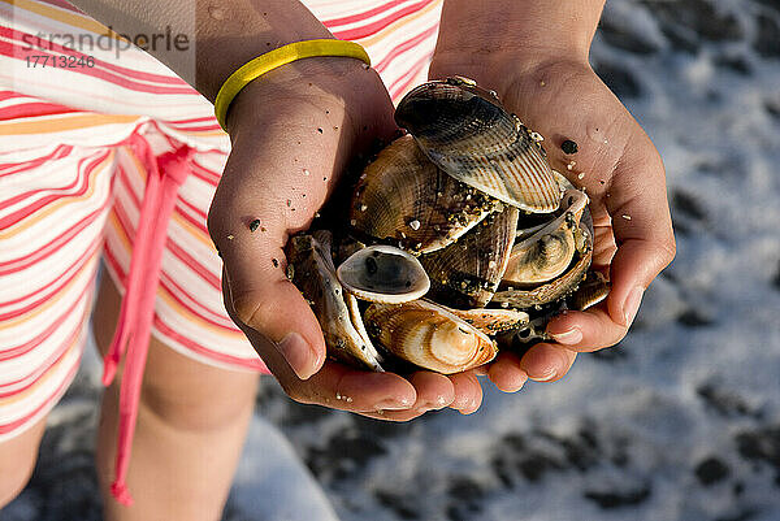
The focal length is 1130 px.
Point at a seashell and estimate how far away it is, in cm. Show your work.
Location: (480, 143)
Edge pixels: (410, 91), (558, 202)
Size in the image = √((558 - 410)² + (202 - 91)²) = 185 px
Real size ≈ 6.6 cm
Distance from the camera = focal length × real size / size in the image = 1130 × 6.6 / 185 = 40.3 cm
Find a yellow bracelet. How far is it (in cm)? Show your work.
Location: (280, 61)
Edge pixels: (217, 92), (352, 42)
Size in the image = √((352 - 217)² + (92 - 42)²) = 144 px
Real size ≈ 5.0 cm
Distance from the camera = focal length × real size / size in the image = 1130 × 5.0 / 144 = 39.2 cm
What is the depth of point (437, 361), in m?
0.401
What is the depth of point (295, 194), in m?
0.391
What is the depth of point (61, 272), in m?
0.498
